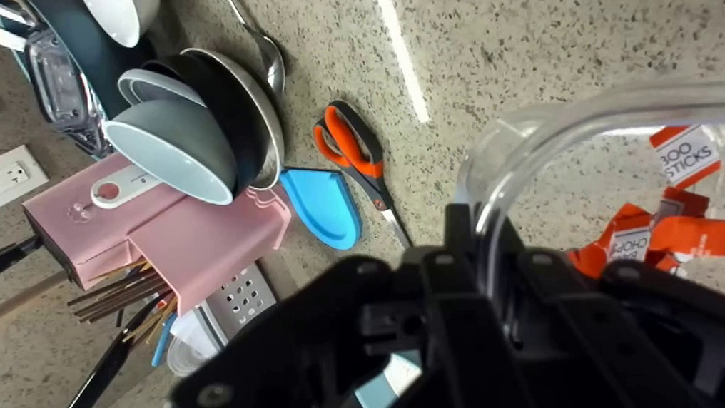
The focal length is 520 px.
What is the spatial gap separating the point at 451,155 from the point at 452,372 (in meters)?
0.346

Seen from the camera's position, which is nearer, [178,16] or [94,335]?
[178,16]

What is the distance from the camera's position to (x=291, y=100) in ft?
1.738

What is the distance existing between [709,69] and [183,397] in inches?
11.22

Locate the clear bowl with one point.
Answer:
[535, 146]

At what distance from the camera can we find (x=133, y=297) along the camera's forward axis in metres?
0.563

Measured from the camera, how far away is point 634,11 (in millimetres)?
267

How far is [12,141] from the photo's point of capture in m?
0.828

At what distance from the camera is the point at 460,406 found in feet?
0.243

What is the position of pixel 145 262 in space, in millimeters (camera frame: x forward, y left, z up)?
(599, 243, -65)

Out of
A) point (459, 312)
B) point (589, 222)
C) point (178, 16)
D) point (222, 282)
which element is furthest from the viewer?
point (222, 282)

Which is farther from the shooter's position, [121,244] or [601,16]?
[121,244]

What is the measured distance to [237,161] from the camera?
1.716 ft

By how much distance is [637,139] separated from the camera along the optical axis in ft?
0.990

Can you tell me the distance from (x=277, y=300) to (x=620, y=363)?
0.821m

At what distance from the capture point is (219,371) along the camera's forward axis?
0.091 m

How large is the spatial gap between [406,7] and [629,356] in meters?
0.325

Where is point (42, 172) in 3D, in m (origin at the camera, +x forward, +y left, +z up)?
(0.858, 0.514, 0.052)
